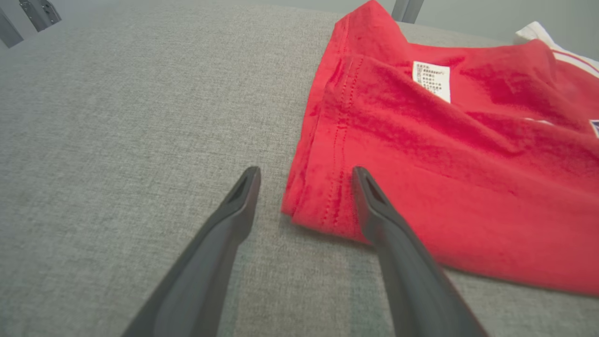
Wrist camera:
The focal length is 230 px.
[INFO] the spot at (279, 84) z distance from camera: 6.8 inches
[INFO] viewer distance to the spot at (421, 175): 4.7 inches
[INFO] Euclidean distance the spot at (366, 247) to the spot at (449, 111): 4.0 inches
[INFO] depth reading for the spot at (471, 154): 5.0 inches
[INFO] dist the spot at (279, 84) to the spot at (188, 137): 3.1 inches
